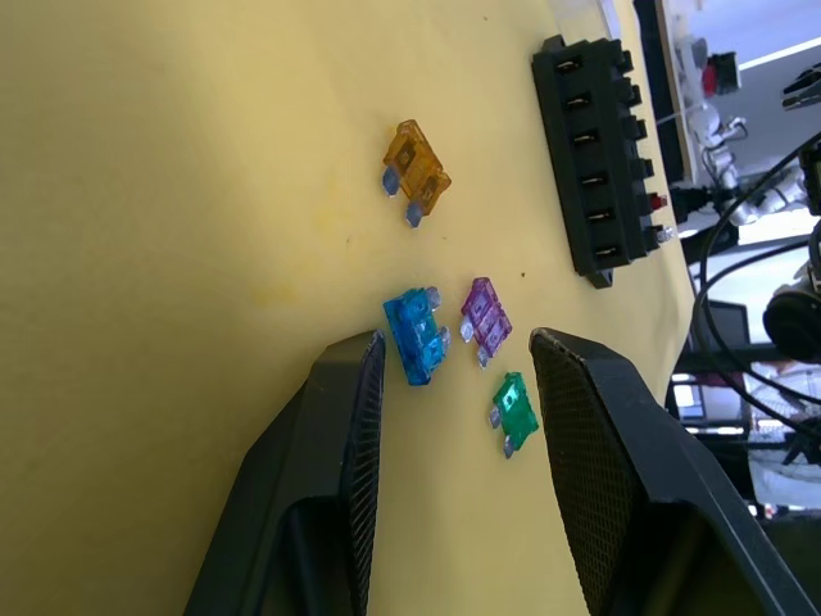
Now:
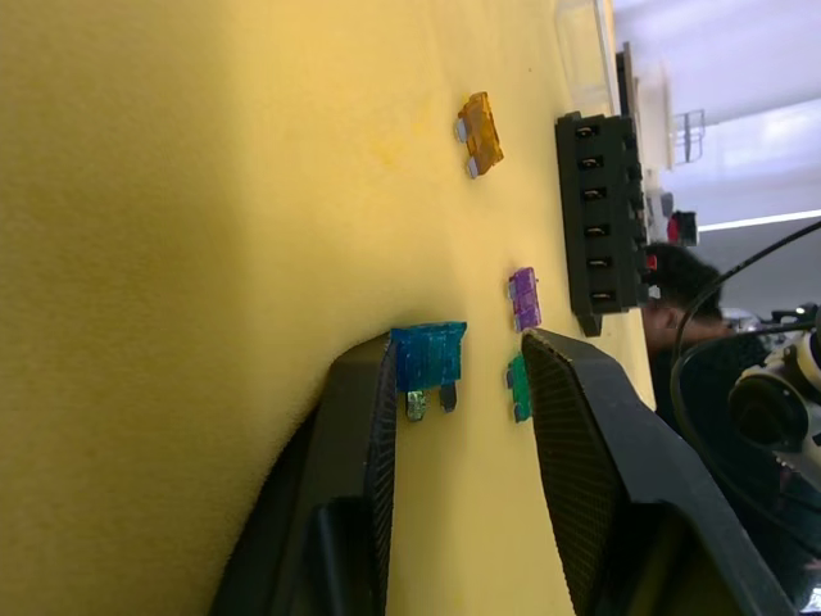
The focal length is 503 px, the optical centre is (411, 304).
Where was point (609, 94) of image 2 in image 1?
[596, 1]
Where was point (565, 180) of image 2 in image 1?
[550, 127]
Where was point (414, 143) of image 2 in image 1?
[325, 239]
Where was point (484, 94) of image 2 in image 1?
[411, 122]
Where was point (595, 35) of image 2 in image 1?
out of view
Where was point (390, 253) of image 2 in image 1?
hidden
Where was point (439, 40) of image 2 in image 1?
[341, 79]
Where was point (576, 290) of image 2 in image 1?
[577, 250]
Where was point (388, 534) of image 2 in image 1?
on the gripper
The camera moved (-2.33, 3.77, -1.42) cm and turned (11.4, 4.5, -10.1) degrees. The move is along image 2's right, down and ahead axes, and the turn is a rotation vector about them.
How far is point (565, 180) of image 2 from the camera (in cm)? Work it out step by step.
Match in image 1: (550, 127)
Lens distortion: small
Without the rotation = (550, 127) rotated by (-11.4, -4.5, 10.1) degrees = (522, 257)
Parallax in y = 257 - 180 = 77 px
Pixels from centre = 257 - 304 = -47 px
Depth = (focal length * move down - pixels from centre * move ahead) / parallax = (503 * 3.77 - (-47) * (-1.42)) / 77 = (1896.31 - 66.74) / 77 = 1829.57 / 77 = 23.8 cm
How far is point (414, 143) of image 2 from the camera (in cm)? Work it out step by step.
Match in image 1: (325, 239)
Lens distortion: small
Without the rotation = (325, 239) rotated by (-11.4, -4.5, 10.1) degrees = (289, 321)
Parallax in y = 321 - 143 = 178 px
Pixels from centre = 321 - 304 = 17 px
Depth = (focal length * move down - pixels from centre * move ahead) / parallax = (503 * 3.77 - 17 * (-1.42)) / 178 = (1896.31 - (-24.14)) / 178 = 1920.45 / 178 = 10.8 cm
